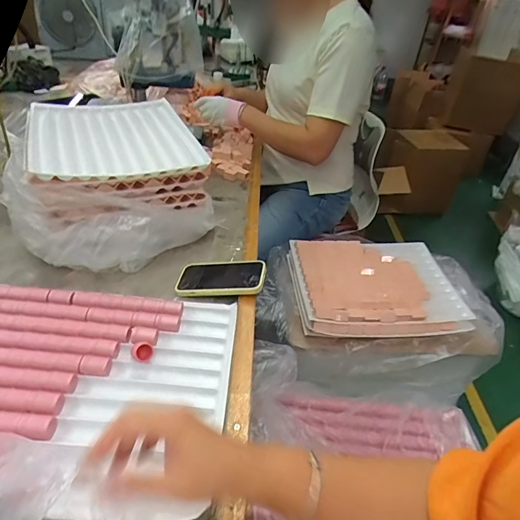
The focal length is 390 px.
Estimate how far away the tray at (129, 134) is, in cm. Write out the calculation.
Edges: (25, 165), (211, 157)
True size ≈ 38.3 cm
Apparent size = sqrt((211 - 25)^2 + (165 - 157)^2) = 186 px
Depth = focal length * true size / apparent size = 390 * 38.3 / 186 = 80.3 cm
